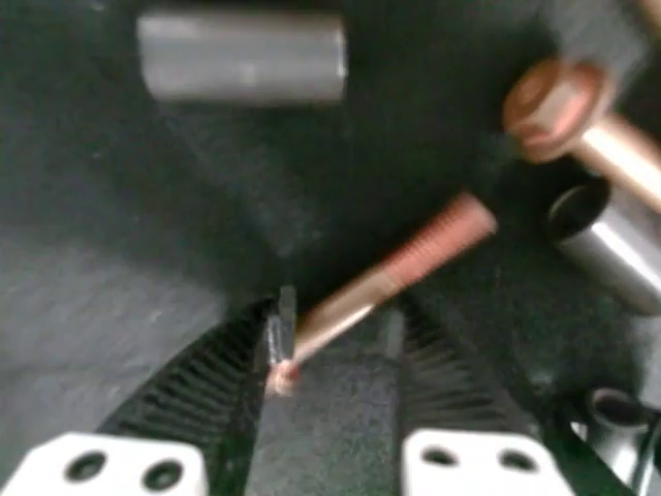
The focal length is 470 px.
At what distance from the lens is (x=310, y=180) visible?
105mm

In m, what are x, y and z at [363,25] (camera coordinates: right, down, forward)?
(0.006, -0.043, 0.090)

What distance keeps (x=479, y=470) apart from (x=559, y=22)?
0.081 m

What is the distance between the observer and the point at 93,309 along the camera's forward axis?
4.92 inches

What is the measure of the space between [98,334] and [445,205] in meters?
0.099

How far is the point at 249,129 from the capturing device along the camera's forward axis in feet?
0.328

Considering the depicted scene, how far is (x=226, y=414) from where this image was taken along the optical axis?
85mm

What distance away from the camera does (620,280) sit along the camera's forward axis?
10.0 cm

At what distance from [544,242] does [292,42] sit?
0.076 m

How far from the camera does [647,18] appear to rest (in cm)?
8.9

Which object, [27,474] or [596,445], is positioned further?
[596,445]

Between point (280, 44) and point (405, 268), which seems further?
point (405, 268)

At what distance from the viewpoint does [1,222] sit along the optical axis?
0.368 ft

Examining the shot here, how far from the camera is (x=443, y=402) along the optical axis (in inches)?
3.48

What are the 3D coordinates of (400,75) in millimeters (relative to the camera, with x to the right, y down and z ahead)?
(14, -35, 94)

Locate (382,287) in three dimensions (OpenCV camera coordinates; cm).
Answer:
(1.3, 1.0, 11.5)

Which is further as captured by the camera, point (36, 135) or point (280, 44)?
point (36, 135)

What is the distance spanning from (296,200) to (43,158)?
0.057 meters

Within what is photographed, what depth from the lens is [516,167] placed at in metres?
0.104

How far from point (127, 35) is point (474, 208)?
80mm

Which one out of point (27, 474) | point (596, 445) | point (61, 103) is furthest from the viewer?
point (596, 445)

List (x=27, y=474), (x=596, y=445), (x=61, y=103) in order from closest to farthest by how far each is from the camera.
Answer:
(x=27, y=474) < (x=61, y=103) < (x=596, y=445)
